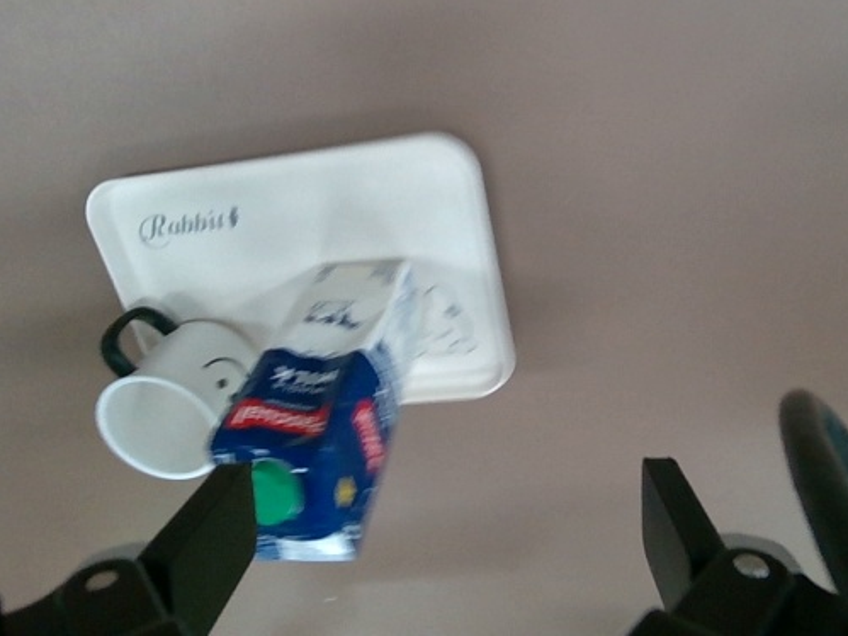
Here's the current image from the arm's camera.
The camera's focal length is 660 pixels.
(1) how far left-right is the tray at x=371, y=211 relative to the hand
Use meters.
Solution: 0.075 meters left.
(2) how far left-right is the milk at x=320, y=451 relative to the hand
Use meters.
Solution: 0.072 meters left.
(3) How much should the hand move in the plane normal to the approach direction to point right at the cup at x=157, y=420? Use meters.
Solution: 0.245 meters left / 0.127 meters down.
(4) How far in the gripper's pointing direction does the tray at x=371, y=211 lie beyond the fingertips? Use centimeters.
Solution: Roughly 33.0 centimeters.
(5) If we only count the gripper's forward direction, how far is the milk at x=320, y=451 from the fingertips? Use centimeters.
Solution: Roughly 15.1 centimeters.
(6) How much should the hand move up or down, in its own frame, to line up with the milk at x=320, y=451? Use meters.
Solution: 0.066 meters down.
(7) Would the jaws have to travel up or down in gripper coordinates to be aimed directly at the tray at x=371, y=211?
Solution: Up.
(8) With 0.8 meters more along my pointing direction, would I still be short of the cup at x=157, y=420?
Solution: Nope.
